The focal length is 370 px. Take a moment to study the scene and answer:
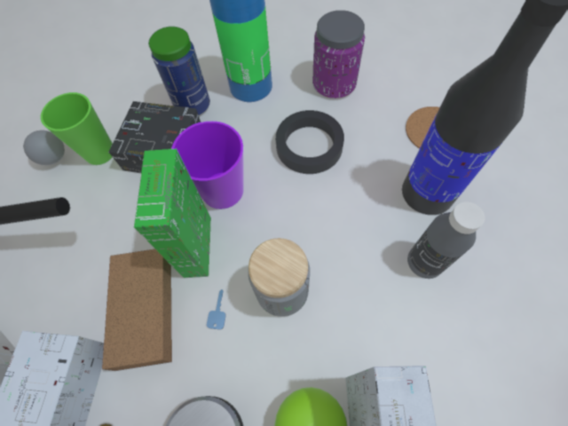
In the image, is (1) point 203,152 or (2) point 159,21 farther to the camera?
(2) point 159,21

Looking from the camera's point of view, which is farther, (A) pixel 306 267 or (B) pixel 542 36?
(A) pixel 306 267

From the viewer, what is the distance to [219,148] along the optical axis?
52.4 cm

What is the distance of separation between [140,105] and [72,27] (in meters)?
0.334

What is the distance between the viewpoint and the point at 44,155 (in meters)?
0.555

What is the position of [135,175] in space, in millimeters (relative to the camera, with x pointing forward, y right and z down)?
(577, -233, -59)

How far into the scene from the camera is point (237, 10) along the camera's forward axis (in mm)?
483

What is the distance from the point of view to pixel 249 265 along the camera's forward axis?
0.391m

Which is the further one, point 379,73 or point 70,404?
point 379,73

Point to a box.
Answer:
(138, 311)

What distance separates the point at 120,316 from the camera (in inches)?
17.51

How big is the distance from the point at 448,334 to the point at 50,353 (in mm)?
458

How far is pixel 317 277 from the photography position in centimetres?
49.3

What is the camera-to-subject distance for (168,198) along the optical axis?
14.17 inches

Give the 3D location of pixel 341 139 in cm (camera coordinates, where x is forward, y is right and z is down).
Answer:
(56.2, 8.7, -11.2)

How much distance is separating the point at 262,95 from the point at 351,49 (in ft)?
0.544

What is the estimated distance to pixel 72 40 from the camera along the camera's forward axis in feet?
2.372

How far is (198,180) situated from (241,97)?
0.241 m

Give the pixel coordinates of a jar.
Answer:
(337, 53)

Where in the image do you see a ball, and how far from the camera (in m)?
(43, 147), 0.551 m
